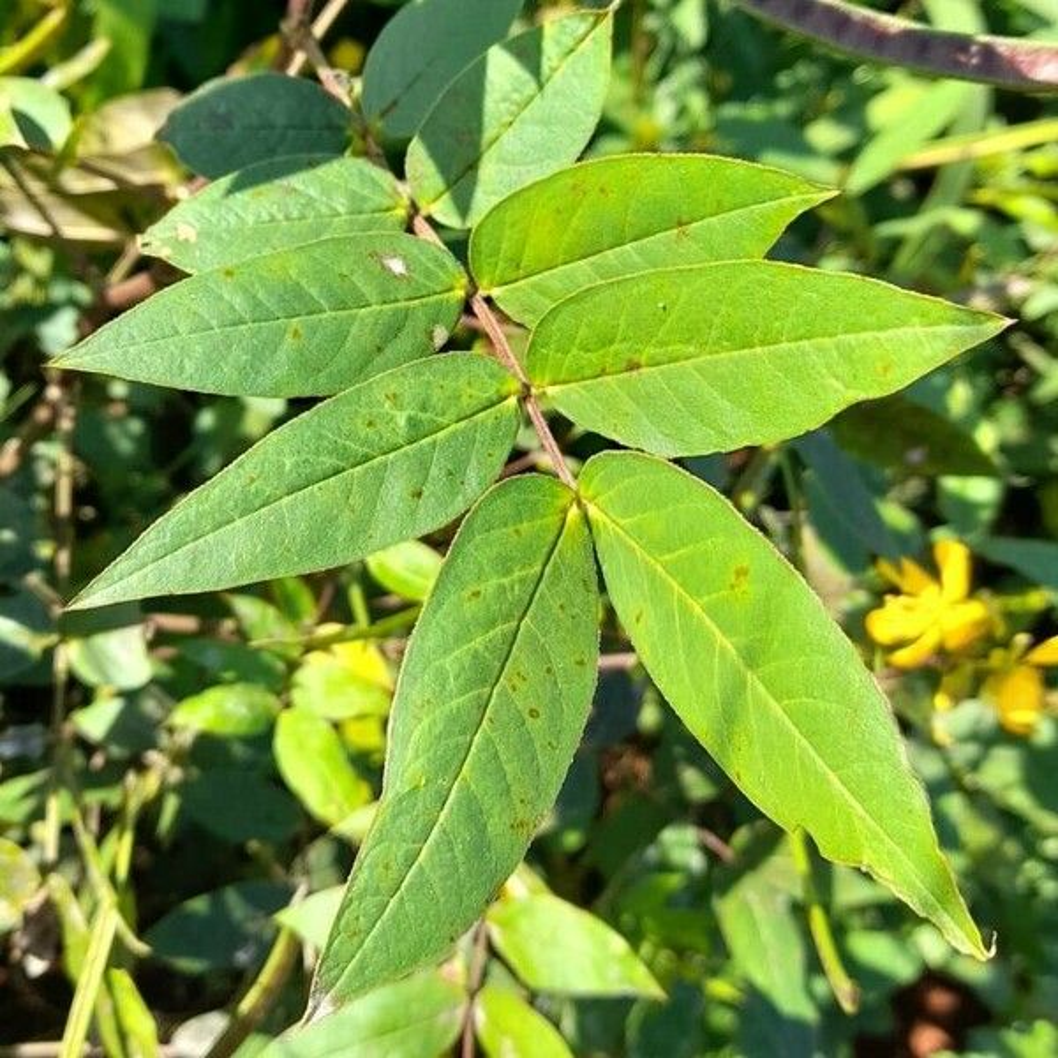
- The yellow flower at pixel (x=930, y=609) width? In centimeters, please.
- 2.5 cm
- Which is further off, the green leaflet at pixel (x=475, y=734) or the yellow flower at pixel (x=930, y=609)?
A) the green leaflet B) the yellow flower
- B
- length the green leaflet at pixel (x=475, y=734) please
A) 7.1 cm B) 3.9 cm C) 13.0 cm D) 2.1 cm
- A
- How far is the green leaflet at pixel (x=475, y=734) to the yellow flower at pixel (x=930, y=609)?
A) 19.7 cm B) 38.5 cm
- A
